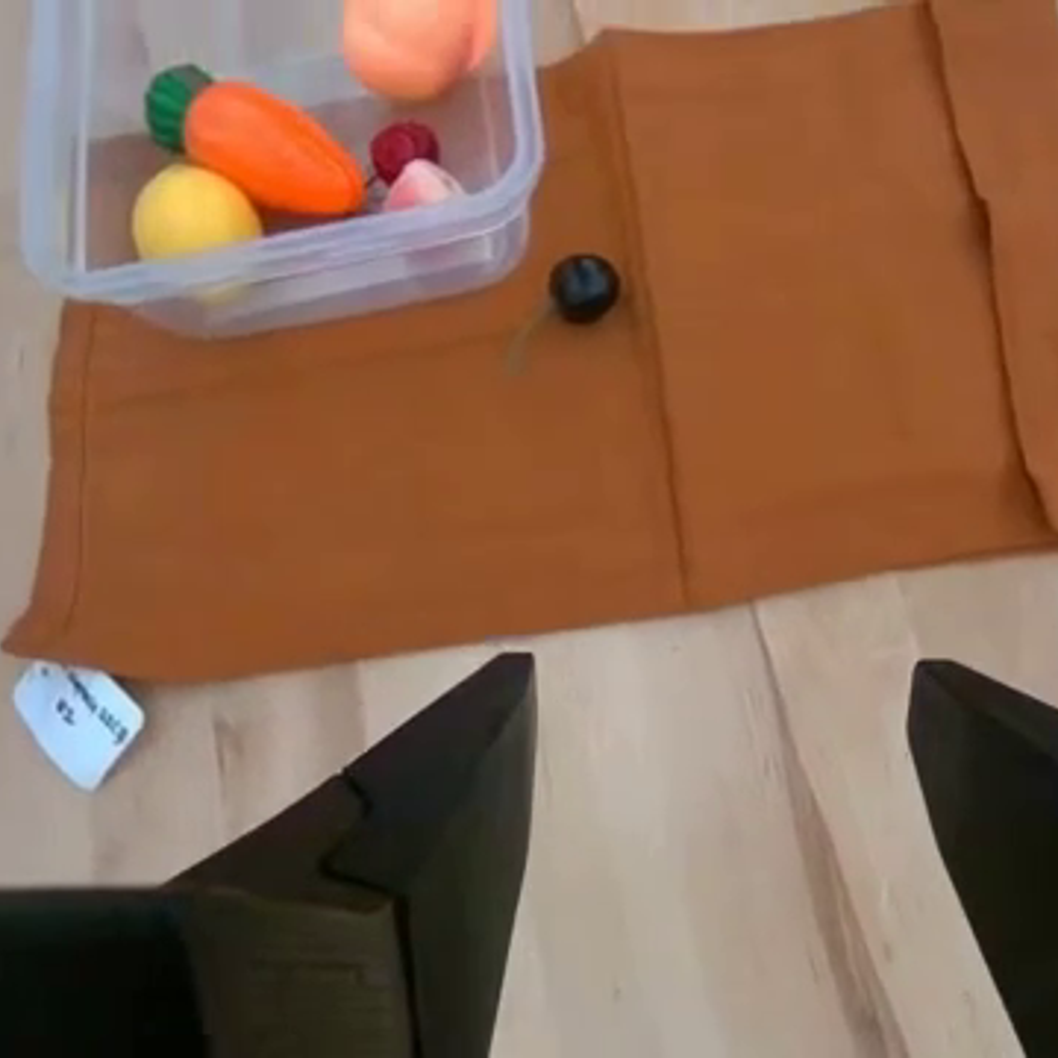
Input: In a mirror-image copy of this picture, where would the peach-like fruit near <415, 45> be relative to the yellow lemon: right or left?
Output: left
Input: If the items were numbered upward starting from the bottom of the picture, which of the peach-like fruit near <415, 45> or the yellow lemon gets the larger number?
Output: the peach-like fruit
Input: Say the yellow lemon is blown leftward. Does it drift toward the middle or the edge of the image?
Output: the edge
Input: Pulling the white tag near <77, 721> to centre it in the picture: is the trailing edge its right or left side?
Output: left
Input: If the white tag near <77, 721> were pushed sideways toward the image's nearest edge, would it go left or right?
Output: left
